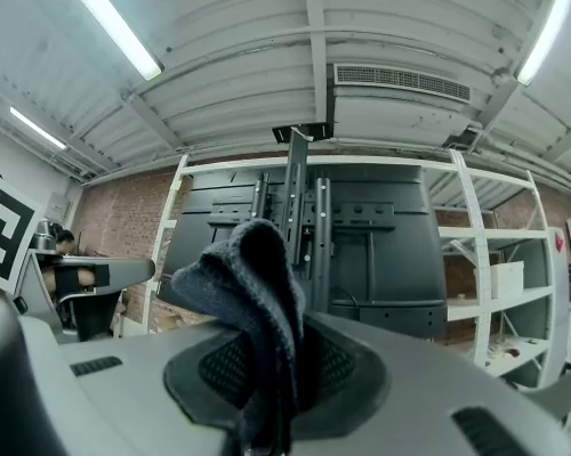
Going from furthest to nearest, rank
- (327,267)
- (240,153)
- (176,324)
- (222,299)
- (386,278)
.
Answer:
(240,153) > (176,324) > (386,278) > (327,267) > (222,299)

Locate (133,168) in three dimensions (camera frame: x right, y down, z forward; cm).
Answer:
(-263.4, -104.8, 228.2)

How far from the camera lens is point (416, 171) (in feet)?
2.04

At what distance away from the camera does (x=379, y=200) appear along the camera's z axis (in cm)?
60.3

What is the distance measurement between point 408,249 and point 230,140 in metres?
2.37

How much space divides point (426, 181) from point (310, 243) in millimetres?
585

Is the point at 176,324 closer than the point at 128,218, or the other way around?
the point at 176,324

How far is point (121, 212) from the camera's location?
2.21 metres

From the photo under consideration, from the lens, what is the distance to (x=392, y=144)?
1515 mm

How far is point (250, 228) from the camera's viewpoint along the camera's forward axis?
0.07 m

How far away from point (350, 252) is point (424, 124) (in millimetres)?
1636

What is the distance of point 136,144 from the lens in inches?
86.58

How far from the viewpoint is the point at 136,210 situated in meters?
2.12

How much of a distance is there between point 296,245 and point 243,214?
0.22 meters

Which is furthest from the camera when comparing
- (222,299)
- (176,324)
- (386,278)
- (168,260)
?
(176,324)

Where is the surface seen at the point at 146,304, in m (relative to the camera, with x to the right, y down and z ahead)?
(-0.895, 0.502, 0.869)

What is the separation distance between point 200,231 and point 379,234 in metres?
0.73

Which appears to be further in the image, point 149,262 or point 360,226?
point 360,226

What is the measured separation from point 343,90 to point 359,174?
104.3 centimetres

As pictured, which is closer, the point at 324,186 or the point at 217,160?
the point at 324,186

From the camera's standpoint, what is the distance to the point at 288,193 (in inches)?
23.02

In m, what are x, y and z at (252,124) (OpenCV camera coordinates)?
(-0.396, -1.284, 1.921)

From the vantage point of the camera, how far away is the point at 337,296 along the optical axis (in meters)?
0.51
